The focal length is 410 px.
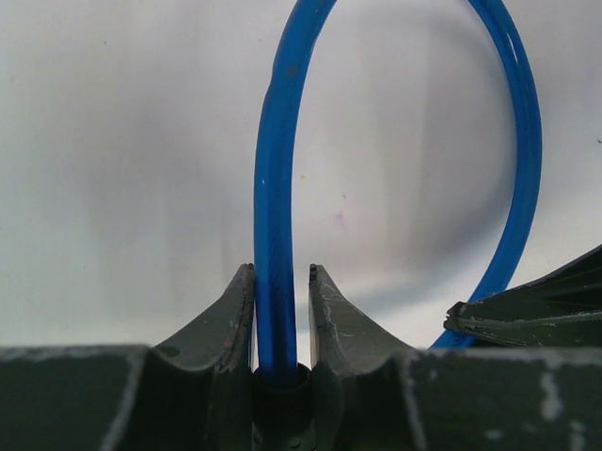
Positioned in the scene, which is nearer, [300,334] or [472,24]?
[300,334]

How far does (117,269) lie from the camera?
172 millimetres

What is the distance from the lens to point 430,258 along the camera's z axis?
22.0cm

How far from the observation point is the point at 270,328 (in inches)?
4.83

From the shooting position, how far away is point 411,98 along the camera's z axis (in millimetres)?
219

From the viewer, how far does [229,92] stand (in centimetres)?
18.9

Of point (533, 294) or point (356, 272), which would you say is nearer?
point (533, 294)

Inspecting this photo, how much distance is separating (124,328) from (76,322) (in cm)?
1.9

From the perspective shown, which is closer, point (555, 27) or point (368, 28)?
point (368, 28)

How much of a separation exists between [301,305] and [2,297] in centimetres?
12.7

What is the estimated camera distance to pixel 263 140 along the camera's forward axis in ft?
0.434

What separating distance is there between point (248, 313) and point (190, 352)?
0.115ft

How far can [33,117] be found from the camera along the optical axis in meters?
0.164

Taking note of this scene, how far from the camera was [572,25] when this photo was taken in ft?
0.835

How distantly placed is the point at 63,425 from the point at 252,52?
0.623ft

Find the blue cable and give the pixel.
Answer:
(275, 187)

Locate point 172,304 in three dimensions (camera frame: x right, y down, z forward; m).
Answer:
(-0.058, 0.036, 0.179)

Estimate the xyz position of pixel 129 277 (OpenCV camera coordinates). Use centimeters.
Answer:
(-7.5, 2.3, 17.4)
